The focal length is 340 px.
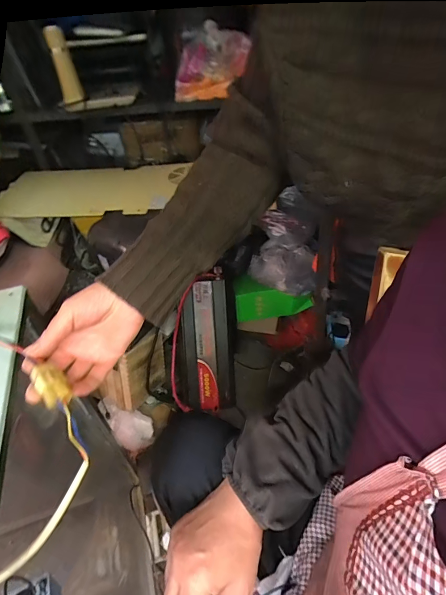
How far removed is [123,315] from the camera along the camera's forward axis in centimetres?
35.7

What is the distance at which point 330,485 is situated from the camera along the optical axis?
440 millimetres

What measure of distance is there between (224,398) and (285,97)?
0.957m

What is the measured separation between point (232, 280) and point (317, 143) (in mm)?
918

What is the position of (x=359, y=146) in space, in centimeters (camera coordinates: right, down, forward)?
(14.6, -16.1, 35.8)

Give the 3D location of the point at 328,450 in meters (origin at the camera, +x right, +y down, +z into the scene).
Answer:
(0.122, 0.177, 0.391)

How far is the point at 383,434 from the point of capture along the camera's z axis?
22.0 centimetres

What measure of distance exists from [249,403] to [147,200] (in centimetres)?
86.0

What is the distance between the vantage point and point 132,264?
13.88 inches

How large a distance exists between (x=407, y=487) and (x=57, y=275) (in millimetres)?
1159

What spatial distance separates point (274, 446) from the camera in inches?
15.15

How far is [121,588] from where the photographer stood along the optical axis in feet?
3.101

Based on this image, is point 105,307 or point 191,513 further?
point 191,513

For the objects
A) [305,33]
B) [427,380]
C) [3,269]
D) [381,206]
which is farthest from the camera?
[3,269]

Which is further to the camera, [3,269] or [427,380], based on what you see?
[3,269]

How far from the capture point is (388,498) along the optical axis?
0.205 metres

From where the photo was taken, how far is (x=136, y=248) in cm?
36.1

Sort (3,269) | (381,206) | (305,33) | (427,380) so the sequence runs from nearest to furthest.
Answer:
(427,380) < (305,33) < (381,206) < (3,269)

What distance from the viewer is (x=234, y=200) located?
15.14 inches

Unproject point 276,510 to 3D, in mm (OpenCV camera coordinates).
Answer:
(58, 228, 362)

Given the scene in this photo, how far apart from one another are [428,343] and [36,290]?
1.156 metres

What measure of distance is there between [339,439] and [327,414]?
0.111 ft

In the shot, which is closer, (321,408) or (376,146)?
(376,146)
